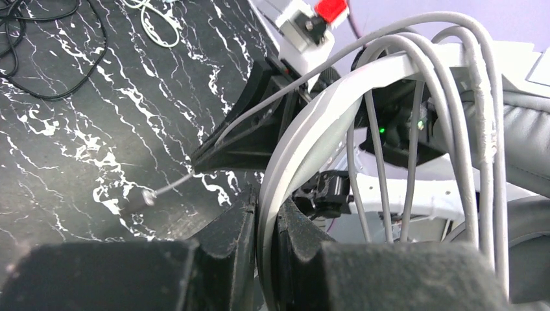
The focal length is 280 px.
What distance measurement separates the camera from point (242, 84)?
618 millimetres

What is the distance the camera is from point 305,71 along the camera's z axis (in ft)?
0.797

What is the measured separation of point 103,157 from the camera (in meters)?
0.414

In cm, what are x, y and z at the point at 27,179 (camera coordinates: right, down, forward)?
(-30.9, 2.8, 35.3)

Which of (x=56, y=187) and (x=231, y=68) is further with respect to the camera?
(x=231, y=68)

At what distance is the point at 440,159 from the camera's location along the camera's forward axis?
1.056 feet

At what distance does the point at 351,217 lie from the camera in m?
0.741

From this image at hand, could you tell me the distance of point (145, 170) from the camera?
0.447 metres

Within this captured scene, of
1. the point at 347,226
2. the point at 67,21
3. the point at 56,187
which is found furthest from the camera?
the point at 347,226

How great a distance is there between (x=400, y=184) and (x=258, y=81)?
1.136 ft

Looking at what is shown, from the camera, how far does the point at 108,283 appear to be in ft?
0.101

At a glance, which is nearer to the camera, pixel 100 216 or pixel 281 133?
pixel 281 133

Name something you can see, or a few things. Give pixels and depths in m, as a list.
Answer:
- headband [305,129]: 0.107 m

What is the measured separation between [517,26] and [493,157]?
0.570 metres

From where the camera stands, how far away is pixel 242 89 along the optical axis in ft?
2.018

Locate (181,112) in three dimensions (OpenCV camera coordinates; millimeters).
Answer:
(-161, -84, 511)

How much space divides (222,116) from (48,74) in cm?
28.0

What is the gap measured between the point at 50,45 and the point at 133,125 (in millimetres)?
158
